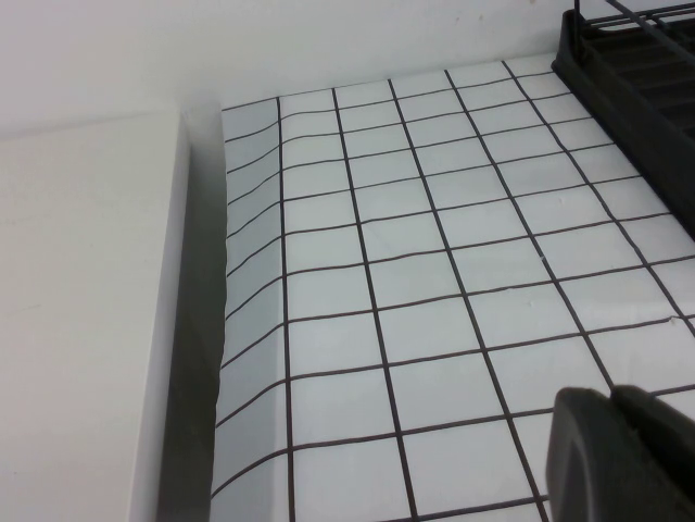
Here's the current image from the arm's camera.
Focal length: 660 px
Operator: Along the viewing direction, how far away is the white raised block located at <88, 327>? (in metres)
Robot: 0.377 m
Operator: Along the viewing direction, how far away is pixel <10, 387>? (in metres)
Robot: 0.347 m
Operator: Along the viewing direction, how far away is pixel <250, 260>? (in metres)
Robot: 0.418 m
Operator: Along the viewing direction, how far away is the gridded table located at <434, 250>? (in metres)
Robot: 0.397 m
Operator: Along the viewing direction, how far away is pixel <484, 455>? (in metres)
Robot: 0.286 m
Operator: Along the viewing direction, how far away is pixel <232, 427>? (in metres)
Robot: 0.318 m
